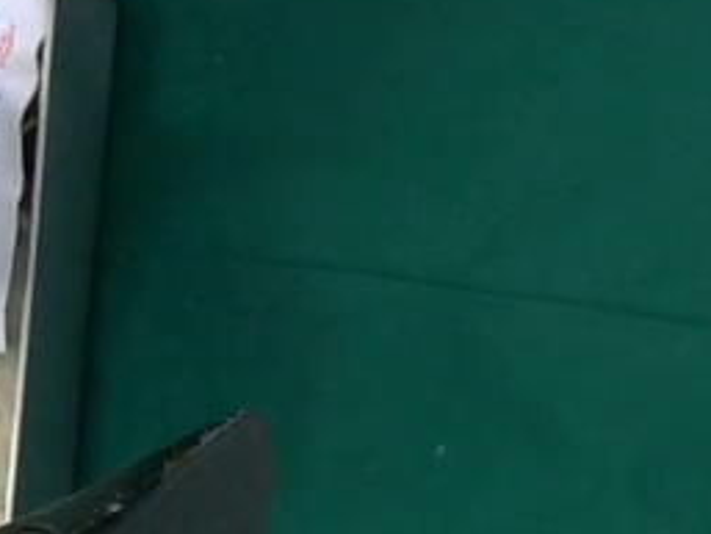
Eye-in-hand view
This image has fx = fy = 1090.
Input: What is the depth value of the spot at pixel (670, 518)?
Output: 0.293 m
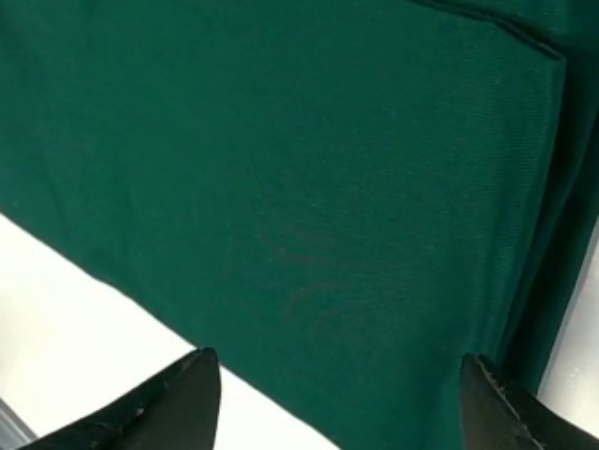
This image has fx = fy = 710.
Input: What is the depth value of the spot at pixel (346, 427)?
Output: 0.253 m
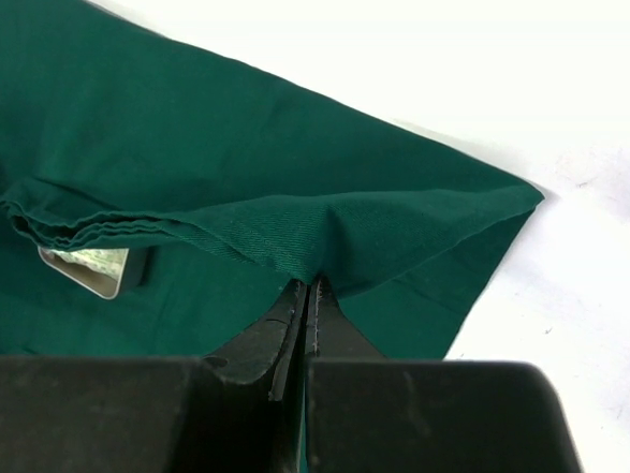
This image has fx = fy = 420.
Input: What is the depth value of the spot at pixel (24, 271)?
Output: 0.425 m
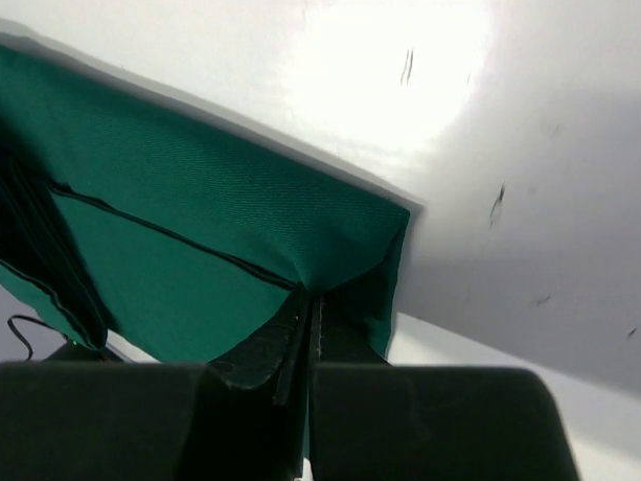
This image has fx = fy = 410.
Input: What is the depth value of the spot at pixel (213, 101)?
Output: 0.128 m
